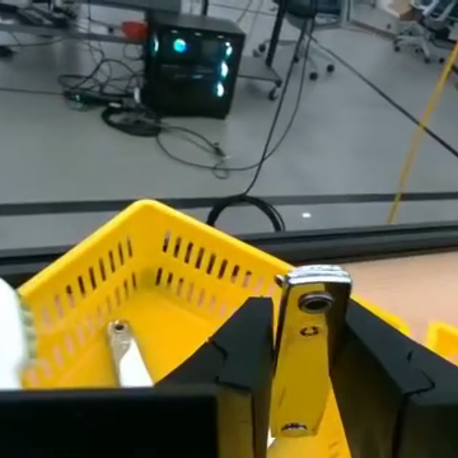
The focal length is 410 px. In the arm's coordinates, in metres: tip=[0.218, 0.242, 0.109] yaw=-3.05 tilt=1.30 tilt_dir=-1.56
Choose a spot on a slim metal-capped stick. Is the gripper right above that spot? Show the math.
Slim metal-capped stick: at (304, 350)
Going straight down, the gripper lands: below the picture
Gap right in the picture: about -0.003 m
Gap up in the picture: about -0.021 m (as if seen from straight overhead; perspective puts the point's pixel above the landing spot)
Picture right, in the arm's axes = (cos(yaw), sin(yaw)) = (cos(-3.05), sin(-3.05)) = (-0.996, -0.091)
Picture up, in the arm's axes = (-sin(yaw), cos(yaw)) = (0.091, -0.996)
Move = gap right * picture right + gap up * picture up = -0.003 * (-0.996, -0.091) + (-0.021) * (0.091, -0.996) = (0.001, 0.021) m
Goal = tip + move = (0.218, 0.242) + (0.001, 0.021) = (0.219, 0.263) m
Length of the move = sqrt(0.001^2 + 0.021^2) = 0.021 m
Lined up (within 0.02 m)? 0.021 >= 0.02, so no
